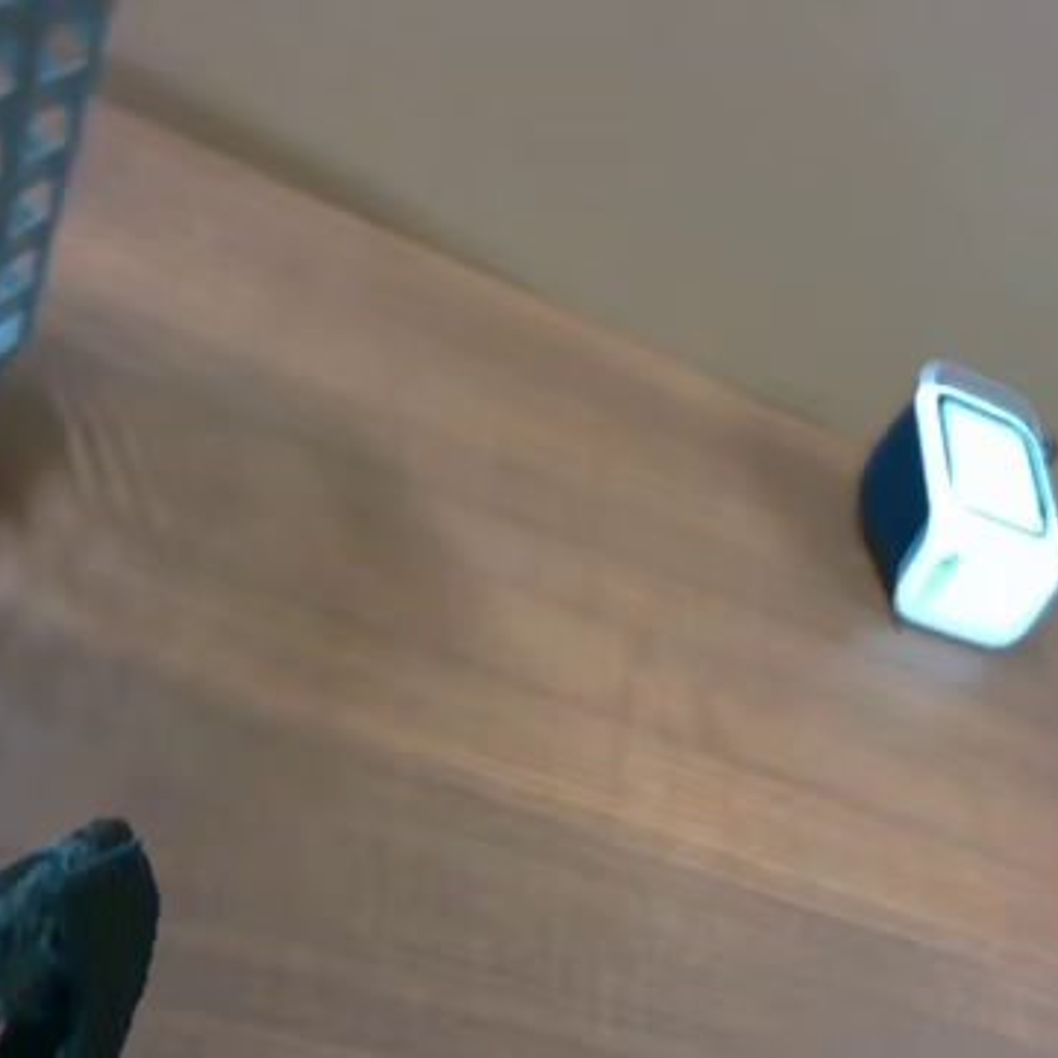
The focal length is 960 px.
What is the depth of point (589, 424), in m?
0.514
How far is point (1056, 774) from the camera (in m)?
0.458
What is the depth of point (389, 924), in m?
0.258
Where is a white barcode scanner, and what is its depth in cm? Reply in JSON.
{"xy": [959, 512], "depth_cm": 48.4}
